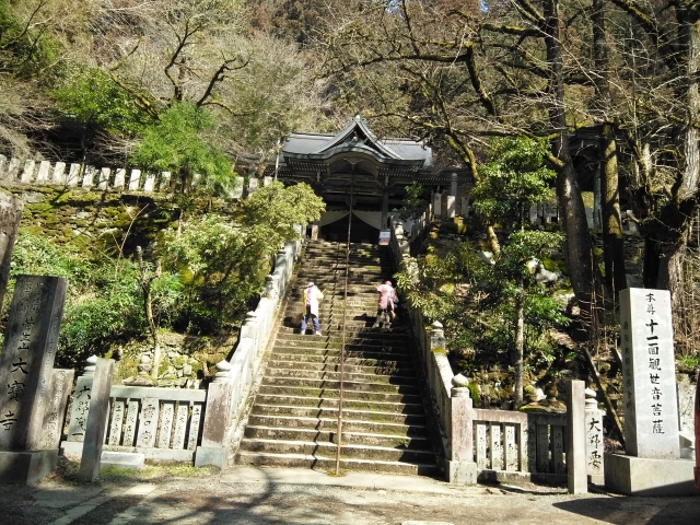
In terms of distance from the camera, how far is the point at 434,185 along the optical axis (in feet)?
67.2

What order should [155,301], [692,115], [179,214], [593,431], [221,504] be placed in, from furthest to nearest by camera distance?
[179,214], [155,301], [692,115], [593,431], [221,504]

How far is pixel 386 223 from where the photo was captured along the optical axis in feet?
71.2

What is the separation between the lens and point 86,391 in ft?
23.1

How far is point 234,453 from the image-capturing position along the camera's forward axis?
7406mm

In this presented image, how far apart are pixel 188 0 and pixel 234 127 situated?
16.5 ft

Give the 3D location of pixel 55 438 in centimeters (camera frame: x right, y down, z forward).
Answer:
(-365, 217, 627)

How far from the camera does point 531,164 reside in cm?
859

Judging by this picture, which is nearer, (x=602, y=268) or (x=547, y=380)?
(x=547, y=380)

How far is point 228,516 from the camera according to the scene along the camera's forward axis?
15.8 feet

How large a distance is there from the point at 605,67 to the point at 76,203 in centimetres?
1485

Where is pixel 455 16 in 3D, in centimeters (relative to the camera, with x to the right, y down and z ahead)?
(281, -655, 1352)

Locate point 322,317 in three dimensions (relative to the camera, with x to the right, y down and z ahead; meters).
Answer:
(-0.66, 1.30, 11.94)

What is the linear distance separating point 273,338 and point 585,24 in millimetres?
15917

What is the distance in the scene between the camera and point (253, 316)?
9.41m

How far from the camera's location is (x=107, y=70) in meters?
16.2

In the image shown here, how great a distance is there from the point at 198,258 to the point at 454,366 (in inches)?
227

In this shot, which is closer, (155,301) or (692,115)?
(692,115)

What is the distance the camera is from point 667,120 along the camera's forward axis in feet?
29.2

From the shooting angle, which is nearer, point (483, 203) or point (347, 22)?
point (483, 203)

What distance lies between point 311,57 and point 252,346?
82.0 feet

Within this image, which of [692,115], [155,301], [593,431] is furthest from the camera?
[155,301]

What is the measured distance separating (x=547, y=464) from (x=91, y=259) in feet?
40.0
